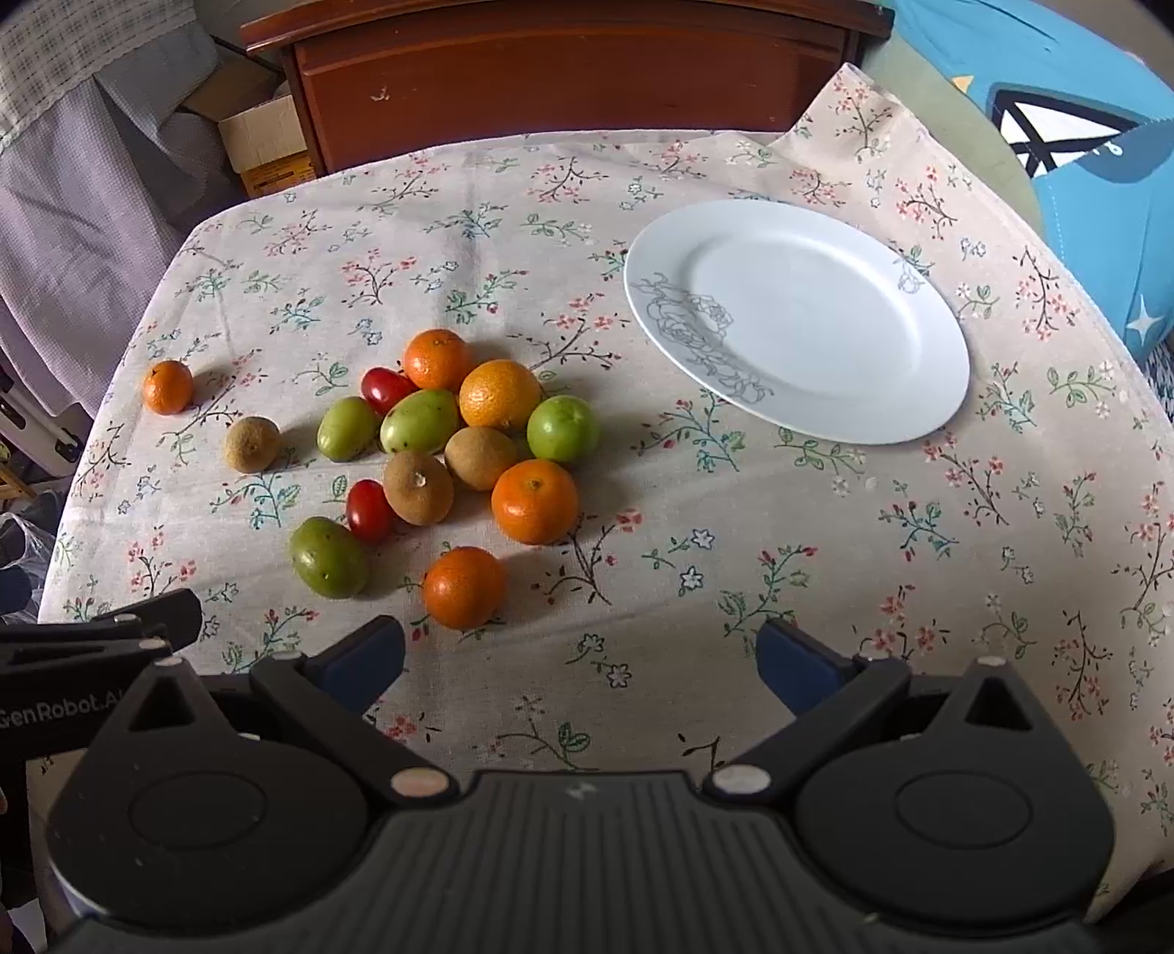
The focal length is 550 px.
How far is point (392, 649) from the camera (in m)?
0.122
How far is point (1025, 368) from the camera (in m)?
0.231
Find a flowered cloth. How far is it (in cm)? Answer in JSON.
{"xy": [1021, 531], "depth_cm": 21.0}
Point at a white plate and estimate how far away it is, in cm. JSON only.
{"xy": [780, 306], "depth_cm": 27.9}
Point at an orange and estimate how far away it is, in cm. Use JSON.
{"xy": [536, 498], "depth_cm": 19.8}
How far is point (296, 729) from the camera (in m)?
0.067
